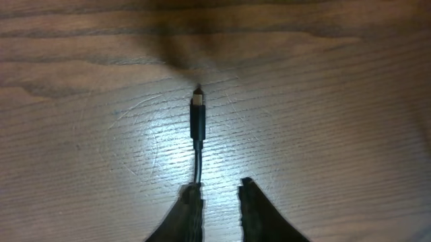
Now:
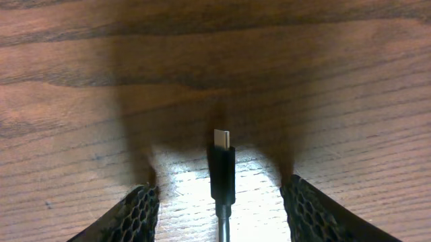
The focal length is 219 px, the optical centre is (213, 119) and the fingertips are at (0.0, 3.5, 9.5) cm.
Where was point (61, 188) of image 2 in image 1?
[88, 134]
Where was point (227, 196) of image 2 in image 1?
[199, 134]
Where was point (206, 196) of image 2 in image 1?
[187, 140]
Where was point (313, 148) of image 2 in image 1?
[254, 108]
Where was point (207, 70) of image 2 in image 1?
[190, 57]
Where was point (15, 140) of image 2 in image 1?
[60, 99]
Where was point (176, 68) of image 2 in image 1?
[170, 55]
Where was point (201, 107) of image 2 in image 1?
[186, 80]
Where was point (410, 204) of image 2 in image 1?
[314, 146]
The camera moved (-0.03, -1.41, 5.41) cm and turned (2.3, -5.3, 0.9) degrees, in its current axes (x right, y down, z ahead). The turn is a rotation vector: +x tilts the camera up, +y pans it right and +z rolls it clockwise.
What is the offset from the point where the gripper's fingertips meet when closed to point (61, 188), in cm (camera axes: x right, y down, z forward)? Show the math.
Same point in image 1: (88, 134)
Lens distortion: small
Corrected for the turn = (88, 134) rotated by (-2.3, 5.3, -0.9) degrees = (113, 144)
Parallax in x = 113 - 61 = 52 px
Pixels from centre = 113 - 213 = -100 px
Depth = (focal length * move right - pixels from centre * move ahead) / parallax = (219 * (-0.03) - (-100) * 5.41) / 52 = (-6.57 - (-541)) / 52 = 534.43 / 52 = 10.3 cm
Right of the camera = (x - centre x) * depth / focal length = (61 - 213) * 10.3 / 219 = -7.1 cm
Down from the camera = (y - centre y) * depth / focal length = (188 - 119) * 10.3 / 219 = 3.2 cm
Offset = (right, down, depth) - fingertips = (-7.1, 3.2, 10.3) - (0.0, 3.5, 9.5) = (-7.1, -0.3, 0.8) cm
Between the fingers? no
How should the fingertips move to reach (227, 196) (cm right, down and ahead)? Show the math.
Same point in image 1: (199, 134)
Lens distortion: small
Corrected for the turn = (199, 134) rotated by (-2.3, 5.3, -0.9) degrees = (220, 143)
Parallax in y = 143 - 196 = -53 px
Pixels from centre = 143 - 119 = 24 px
Depth = (focal length * move down - pixels from centre * move ahead) / parallax = (219 * (-1.41) - 24 * 5.41) / (-53) = (-308.79 - 129.84) / (-53) = -438.63 / (-53) = 8.3 cm
Right of the camera = (x - centre x) * depth / focal length = (227 - 213) * 8.3 / 219 = 0.5 cm
Down from the camera = (y - centre y) * depth / focal length = (196 - 119) * 8.3 / 219 = 2.9 cm
Offset = (right, down, depth) - fingertips = (0.5, 2.9, 8.3) - (0.0, 3.5, 9.5) = (0.5, -0.6, -1.2) cm
Between the fingers? maybe
